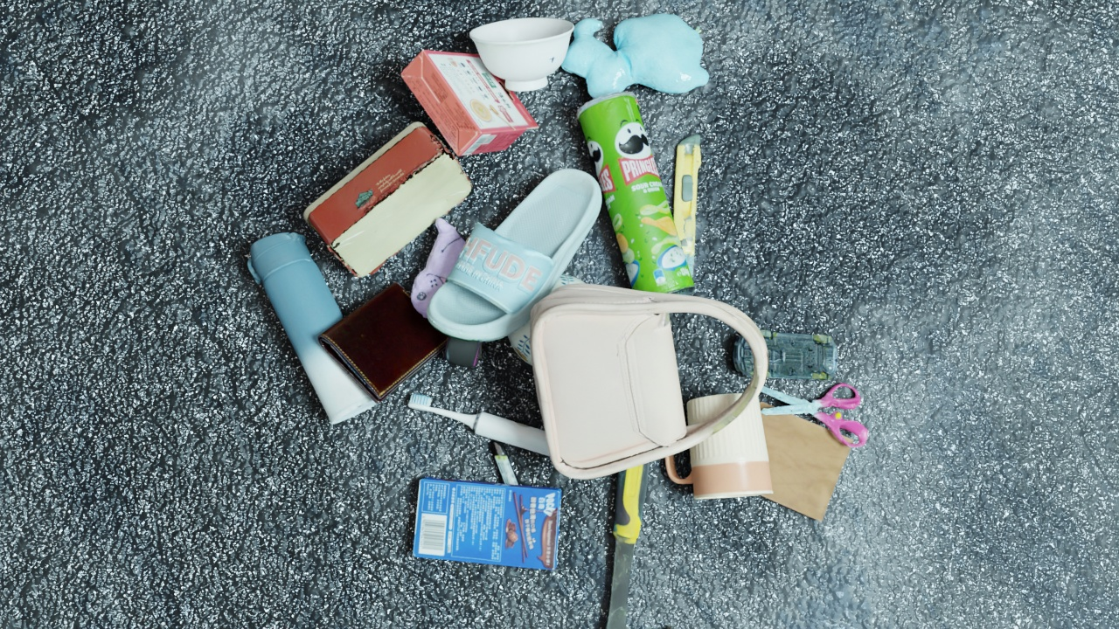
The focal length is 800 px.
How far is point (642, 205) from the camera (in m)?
0.87
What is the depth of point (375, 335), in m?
0.87
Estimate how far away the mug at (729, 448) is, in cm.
87.8
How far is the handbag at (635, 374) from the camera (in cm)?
81.2
